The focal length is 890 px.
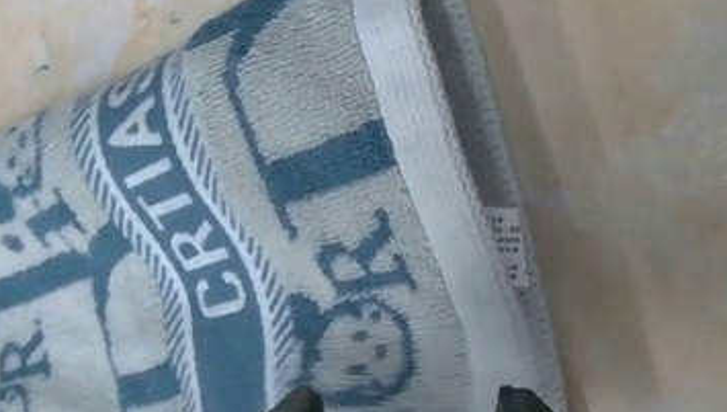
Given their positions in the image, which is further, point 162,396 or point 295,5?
point 162,396

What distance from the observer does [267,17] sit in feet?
0.609

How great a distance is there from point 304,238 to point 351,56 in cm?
4.1

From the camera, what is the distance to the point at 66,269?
247mm

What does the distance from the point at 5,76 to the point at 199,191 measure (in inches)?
3.80

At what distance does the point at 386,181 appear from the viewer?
174 mm

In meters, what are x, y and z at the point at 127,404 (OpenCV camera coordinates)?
(-0.063, 0.054, 0.243)

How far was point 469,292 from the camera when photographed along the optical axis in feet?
0.555

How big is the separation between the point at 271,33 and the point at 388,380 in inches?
2.93

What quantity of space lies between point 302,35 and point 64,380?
147 millimetres

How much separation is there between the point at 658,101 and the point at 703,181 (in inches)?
0.65

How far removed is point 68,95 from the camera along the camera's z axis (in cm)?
25.1

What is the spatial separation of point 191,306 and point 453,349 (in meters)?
0.074

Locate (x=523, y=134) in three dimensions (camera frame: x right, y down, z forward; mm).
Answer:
(32, -14, 174)

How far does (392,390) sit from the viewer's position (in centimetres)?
18.5

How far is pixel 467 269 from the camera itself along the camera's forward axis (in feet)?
0.550

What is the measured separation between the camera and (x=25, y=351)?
27.6 centimetres

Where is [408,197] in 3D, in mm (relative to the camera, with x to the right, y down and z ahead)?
(9, -1, 172)

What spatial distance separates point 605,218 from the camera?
0.549 ft

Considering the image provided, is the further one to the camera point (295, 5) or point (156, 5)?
point (156, 5)
